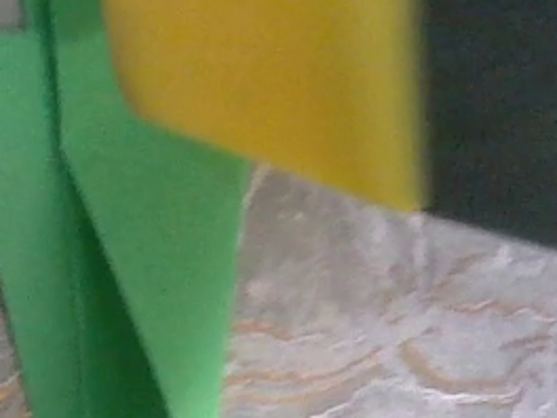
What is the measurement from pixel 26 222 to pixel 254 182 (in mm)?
42

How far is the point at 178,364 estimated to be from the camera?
0.120 meters

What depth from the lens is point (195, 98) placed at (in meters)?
0.084

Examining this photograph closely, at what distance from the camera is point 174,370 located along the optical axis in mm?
119

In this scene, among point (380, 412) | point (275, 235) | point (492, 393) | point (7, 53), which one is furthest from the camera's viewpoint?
point (492, 393)

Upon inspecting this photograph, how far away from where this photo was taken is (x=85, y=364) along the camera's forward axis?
4.26 inches

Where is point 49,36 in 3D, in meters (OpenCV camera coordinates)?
(-0.029, -0.022, 0.106)

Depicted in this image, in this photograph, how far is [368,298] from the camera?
0.155 m

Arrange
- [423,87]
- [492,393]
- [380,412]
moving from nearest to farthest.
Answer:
[423,87] < [380,412] < [492,393]

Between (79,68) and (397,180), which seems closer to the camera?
(397,180)

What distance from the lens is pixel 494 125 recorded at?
6.8 centimetres

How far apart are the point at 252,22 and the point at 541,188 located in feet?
0.094

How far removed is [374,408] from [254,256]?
44 millimetres

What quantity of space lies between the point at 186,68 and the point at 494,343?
128 mm

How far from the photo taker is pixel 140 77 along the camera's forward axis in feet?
0.293

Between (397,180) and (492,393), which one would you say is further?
(492,393)

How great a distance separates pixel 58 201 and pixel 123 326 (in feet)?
0.065

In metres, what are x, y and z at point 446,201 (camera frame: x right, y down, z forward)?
(0.014, 0.000, 0.070)

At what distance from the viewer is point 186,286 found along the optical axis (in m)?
0.122

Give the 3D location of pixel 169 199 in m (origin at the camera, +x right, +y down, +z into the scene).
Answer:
(-0.016, -0.001, 0.119)

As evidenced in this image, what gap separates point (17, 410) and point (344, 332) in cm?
6.7

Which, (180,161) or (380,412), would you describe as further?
(380,412)

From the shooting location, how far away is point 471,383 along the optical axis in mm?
182
